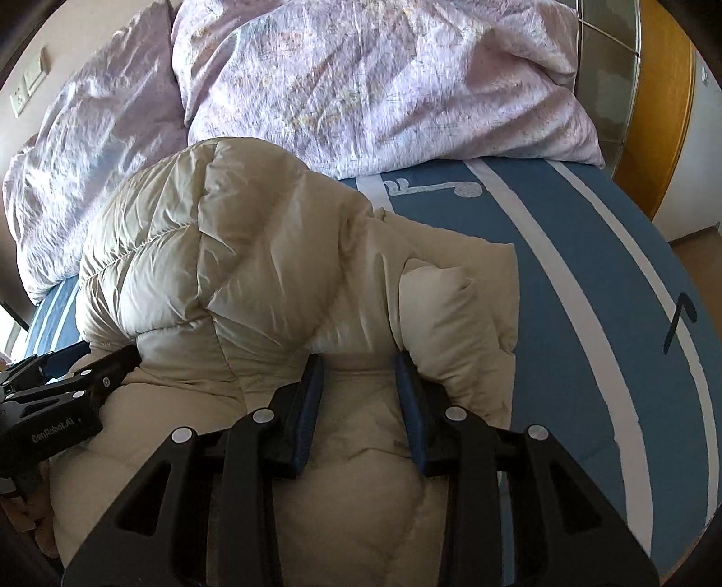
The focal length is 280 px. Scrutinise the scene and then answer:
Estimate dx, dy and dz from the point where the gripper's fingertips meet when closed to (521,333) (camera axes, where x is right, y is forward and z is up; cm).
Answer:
(10.7, 3.2, 1.0)

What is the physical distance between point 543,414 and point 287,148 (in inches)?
13.16

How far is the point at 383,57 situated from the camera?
7.63 inches

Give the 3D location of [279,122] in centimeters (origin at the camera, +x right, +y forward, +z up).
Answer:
(-8.6, 24.6, 18.4)

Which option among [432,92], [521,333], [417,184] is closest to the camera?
[521,333]

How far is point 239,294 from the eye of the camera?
97 millimetres

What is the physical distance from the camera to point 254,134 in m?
0.259

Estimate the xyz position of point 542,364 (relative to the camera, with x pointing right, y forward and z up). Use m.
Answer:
(0.118, 0.146, -0.045)

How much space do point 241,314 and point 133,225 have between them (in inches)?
3.35

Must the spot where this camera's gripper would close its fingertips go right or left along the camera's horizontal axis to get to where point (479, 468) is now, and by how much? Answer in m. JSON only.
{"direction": "right", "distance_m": 0.028}

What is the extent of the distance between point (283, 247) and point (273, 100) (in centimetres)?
23.2

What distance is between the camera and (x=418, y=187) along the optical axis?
0.862 feet

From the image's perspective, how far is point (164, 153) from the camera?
27.4cm

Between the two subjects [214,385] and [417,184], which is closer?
[214,385]

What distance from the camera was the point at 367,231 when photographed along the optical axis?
0.114 metres

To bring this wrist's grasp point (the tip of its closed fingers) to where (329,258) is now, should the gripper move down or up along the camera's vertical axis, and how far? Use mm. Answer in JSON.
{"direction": "up", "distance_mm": 50}

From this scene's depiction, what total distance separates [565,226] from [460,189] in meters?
0.115

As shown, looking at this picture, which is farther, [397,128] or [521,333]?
[397,128]

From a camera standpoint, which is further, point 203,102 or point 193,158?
point 203,102

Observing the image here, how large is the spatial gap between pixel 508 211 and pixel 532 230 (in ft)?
0.103

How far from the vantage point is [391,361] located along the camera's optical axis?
0.357 feet

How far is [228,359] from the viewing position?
10.7 cm

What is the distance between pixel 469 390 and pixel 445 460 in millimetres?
38

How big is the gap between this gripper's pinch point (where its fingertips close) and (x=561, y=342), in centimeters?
13.9

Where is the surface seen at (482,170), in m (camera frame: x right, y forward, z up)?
(0.140, 0.271, 0.141)

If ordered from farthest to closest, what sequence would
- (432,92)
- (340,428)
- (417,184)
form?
(417,184), (432,92), (340,428)

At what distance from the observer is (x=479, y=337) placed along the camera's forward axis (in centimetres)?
9.3
